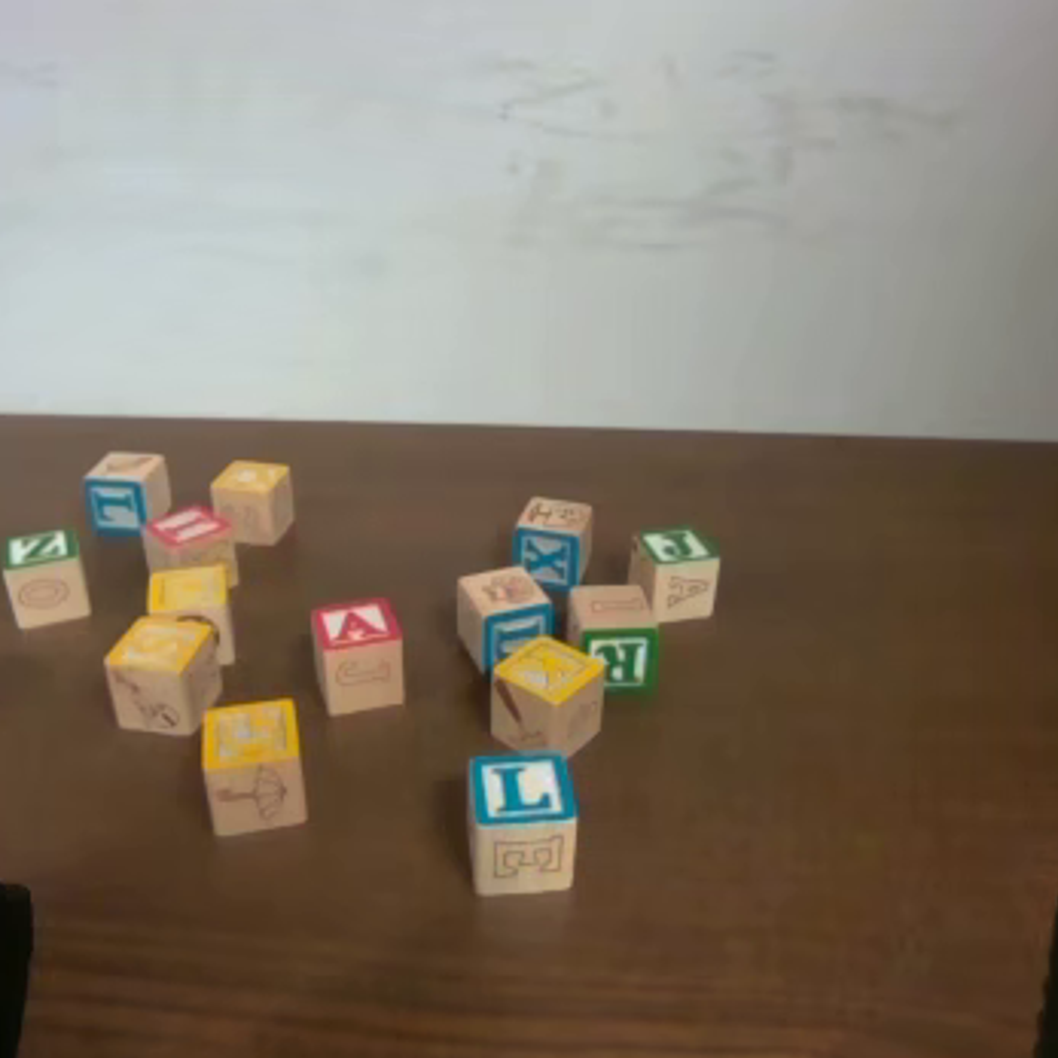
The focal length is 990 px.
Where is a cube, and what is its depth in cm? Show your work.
Position in the image: (525, 812)
Edges: (521, 754), (526, 891)
Size in the image = sqrt((526 - 521)**2 + (891 - 754)**2) = 137 px
True size ~ 4.1 cm
Depth = focal length * true size / size in the image = 990 * 4.1 / 137 = 29.6 cm
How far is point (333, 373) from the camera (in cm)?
61.9
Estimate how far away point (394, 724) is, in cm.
37.5
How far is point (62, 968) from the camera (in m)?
0.28
